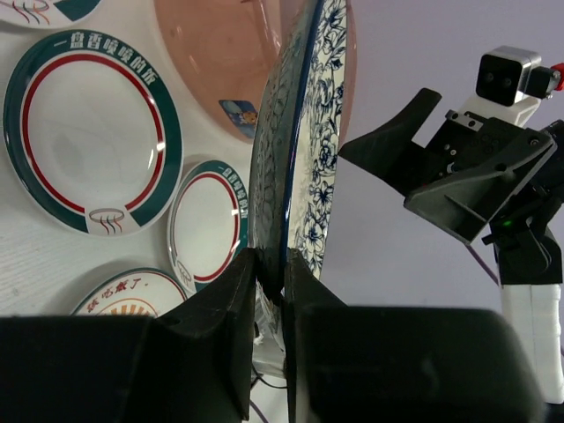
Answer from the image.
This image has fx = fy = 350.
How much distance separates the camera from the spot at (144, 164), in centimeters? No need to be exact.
40cm
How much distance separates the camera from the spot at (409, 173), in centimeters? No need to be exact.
34cm
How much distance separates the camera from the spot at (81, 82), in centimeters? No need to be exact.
32cm
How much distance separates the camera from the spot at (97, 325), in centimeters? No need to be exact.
3cm
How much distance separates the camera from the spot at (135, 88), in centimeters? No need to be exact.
37cm
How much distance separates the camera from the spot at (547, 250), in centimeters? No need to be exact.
35cm
